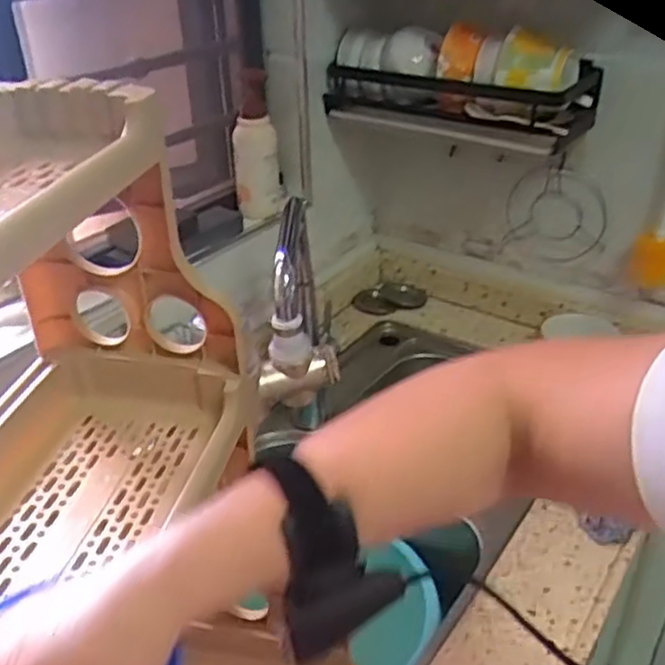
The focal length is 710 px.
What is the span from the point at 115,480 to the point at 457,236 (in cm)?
85.8

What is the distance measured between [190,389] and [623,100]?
810 mm

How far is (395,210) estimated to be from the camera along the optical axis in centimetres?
121.6

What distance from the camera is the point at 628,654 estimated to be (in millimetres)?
1459

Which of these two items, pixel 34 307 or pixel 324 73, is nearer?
pixel 34 307

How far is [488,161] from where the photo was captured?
1018 mm

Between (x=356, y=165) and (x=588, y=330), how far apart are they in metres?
0.454

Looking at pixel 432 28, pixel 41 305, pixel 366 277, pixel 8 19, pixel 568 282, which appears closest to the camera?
pixel 41 305

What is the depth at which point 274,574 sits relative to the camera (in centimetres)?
34.4

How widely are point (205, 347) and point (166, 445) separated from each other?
0.077 meters

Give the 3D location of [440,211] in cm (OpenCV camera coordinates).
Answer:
(17.8, -20.0, 117.0)

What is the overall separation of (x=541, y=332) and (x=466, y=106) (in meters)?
0.393

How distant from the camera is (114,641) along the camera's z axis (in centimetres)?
31.5

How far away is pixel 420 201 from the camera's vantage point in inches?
46.03

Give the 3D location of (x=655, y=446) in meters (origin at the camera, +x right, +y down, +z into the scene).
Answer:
(0.134, 0.047, 0.292)

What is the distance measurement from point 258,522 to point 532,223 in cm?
87.4

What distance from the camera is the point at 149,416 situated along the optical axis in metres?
0.547

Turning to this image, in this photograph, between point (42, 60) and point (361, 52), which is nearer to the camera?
point (361, 52)

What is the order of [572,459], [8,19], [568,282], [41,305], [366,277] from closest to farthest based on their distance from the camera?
[572,459] → [41,305] → [8,19] → [568,282] → [366,277]

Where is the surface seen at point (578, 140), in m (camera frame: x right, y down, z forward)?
(0.333, -0.261, 0.959)

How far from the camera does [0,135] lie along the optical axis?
1.489 ft

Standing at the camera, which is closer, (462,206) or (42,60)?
(462,206)

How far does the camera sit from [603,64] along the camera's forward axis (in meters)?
0.969
